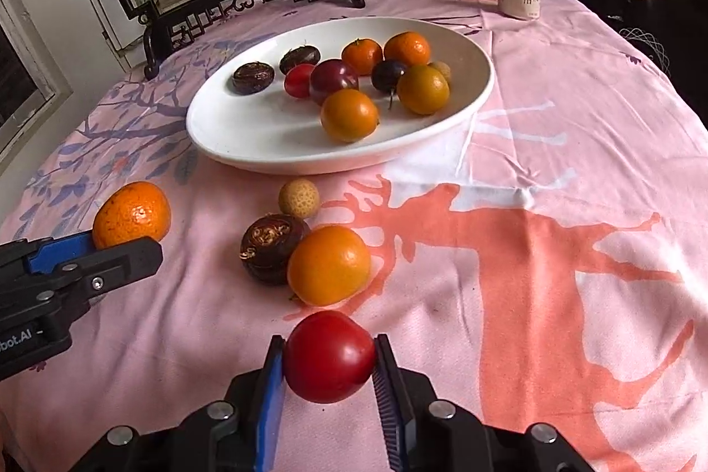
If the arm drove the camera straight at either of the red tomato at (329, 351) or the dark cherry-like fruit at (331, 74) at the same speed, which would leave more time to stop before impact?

the dark cherry-like fruit

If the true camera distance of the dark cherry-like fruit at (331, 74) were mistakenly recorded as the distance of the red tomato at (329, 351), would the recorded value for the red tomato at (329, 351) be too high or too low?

too high

